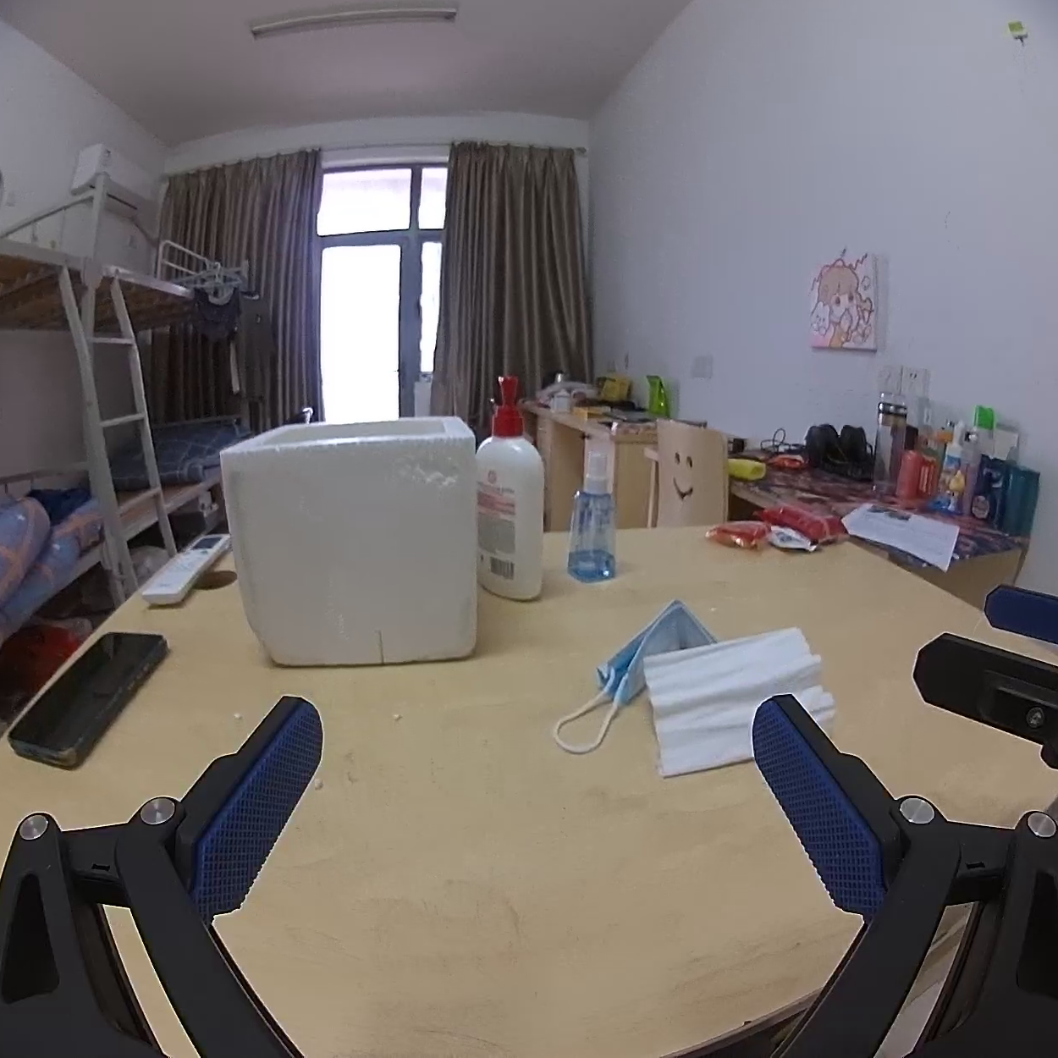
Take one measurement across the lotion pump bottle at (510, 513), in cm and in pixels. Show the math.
Real span ≈ 19.9 cm
Edges: (509, 374), (511, 599)
Apparent span = √((511 − 509)² + (599 − 374)²) = 225 px
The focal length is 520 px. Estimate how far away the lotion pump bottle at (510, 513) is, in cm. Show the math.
Depth = focal length × real span / apparent span = 520 × 19.9 / 225 = 46.0 cm
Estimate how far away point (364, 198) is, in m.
3.102
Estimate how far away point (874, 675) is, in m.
0.340
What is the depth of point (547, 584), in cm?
50.9
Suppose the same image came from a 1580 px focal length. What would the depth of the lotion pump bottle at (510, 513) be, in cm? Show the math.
Depth = focal length × real span / apparent span = 1580 × 19.9 / 225 = 139.7 cm
